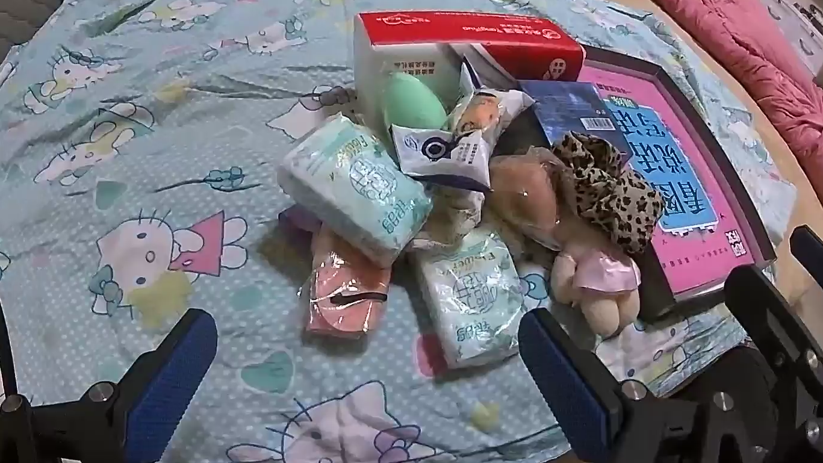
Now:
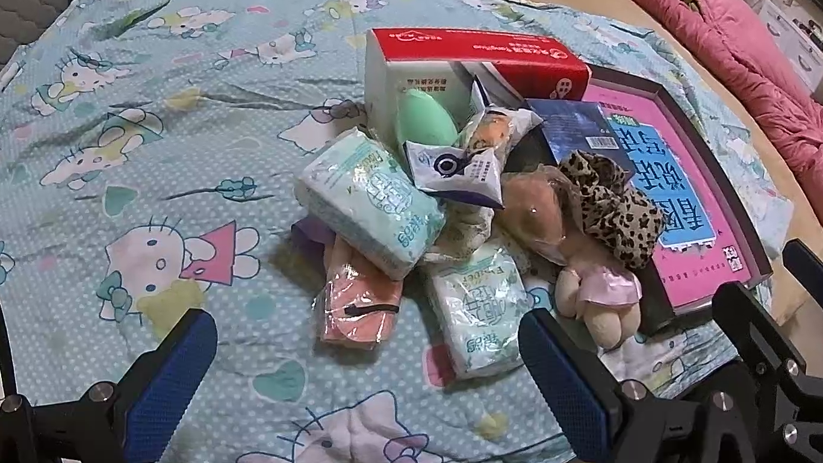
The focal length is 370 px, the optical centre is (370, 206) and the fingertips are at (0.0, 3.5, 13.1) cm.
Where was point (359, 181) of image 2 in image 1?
[342, 167]
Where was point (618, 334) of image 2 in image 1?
[616, 321]
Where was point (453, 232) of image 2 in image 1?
[442, 218]
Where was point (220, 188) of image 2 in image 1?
[208, 179]
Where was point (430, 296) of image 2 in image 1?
[420, 284]
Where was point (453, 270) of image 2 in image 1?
[442, 257]
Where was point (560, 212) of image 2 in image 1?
[553, 196]
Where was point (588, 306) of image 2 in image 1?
[585, 292]
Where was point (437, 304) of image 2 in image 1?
[427, 292]
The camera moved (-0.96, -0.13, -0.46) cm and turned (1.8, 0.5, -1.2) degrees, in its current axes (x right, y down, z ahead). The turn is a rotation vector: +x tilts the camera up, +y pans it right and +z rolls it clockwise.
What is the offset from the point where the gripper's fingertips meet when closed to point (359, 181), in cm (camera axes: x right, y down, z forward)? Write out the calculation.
Same point in image 1: (342, 167)
Lens distortion: small
Without the rotation = (342, 167) rotated by (-1.8, -0.5, 1.2) degrees = (340, 178)
Shift in x = 340 - 359 = -19 px
Pixels from centre = 340 - 370 = -30 px
Depth = (focal length * move right - pixels from centre * move ahead) / shift = (370 * (-0.96) - (-30) * (-0.46)) / (-19) = (-355.2 - 13.8) / (-19) = -369 / (-19) = 19.4 cm
Right of the camera = (x - centre x) * depth / focal length = (359 - 370) * 19.4 / 370 = -0.6 cm
Down from the camera = (y - centre y) * depth / focal length = (181 - 206) * 19.4 / 370 = -1.3 cm
From the fingertips = (right, down, depth) - fingertips = (-0.6, -1.3, 19.4) - (0.0, 3.5, 13.1) = (-0.6, -4.8, 6.3) cm
Between the fingers? no
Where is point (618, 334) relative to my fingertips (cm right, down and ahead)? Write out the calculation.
Same point in image 1: (616, 321)
Lens distortion: too large to triangulate
Estimated depth: about 18.6 cm
Right of the camera: about 15.8 cm
Down from the camera: about 8.1 cm
From the fingertips = (right, down, depth) - fingertips = (15.8, 8.1, 18.6) - (0.0, 3.5, 13.1) = (15.8, 4.6, 5.5) cm
Between the fingers? no
